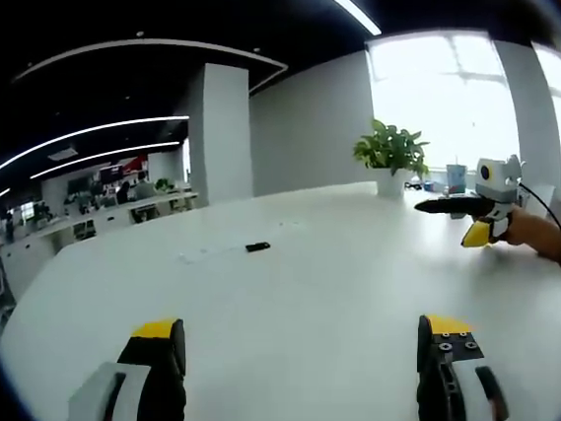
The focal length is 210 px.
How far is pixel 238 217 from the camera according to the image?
0.63 m

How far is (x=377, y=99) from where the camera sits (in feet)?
6.75

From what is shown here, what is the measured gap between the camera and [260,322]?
0.562ft

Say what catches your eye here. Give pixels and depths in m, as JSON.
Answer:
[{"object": "white table", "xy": [307, 272], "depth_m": 0.260}, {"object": "buckle", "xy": [257, 246], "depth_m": 0.356}]

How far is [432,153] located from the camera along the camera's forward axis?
175.8 centimetres

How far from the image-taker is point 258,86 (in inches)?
128.75

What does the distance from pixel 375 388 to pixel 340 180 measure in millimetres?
2662

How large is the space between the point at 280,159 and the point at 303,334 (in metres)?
3.31

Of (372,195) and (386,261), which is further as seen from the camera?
(372,195)

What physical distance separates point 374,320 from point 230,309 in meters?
0.14

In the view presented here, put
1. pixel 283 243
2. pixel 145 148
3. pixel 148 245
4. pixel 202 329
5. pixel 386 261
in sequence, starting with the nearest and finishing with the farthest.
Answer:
pixel 202 329 → pixel 386 261 → pixel 283 243 → pixel 148 245 → pixel 145 148

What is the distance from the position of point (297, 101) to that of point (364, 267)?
3.12m

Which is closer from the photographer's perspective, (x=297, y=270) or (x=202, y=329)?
(x=202, y=329)

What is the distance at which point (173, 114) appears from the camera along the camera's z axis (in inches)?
161.51

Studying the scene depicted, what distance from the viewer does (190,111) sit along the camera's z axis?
8.616 ft

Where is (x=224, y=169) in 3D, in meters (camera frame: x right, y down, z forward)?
(-0.737, -0.544, 2.639)

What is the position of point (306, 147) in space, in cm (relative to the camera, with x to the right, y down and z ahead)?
(35.8, -91.2, 290.7)

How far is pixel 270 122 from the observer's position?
3.34 meters
